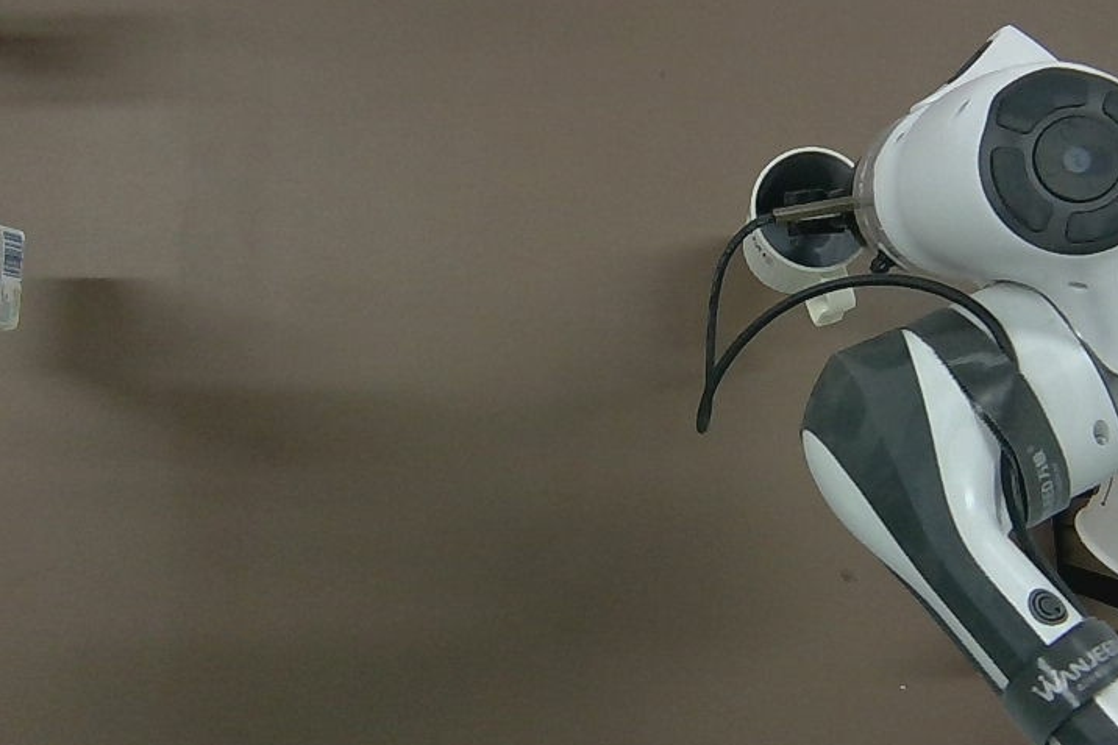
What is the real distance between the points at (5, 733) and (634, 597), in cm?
48.8
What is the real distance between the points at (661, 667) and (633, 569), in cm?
7.7
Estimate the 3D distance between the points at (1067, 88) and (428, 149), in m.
0.589
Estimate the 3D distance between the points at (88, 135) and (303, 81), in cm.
18.1
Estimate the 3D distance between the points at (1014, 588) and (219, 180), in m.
0.708
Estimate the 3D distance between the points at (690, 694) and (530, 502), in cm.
19.2
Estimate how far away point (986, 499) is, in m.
0.417
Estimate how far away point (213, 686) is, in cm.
81.5
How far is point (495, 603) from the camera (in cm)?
83.5
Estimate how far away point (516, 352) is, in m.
0.852
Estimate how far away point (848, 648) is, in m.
0.827
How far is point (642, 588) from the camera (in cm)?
83.6
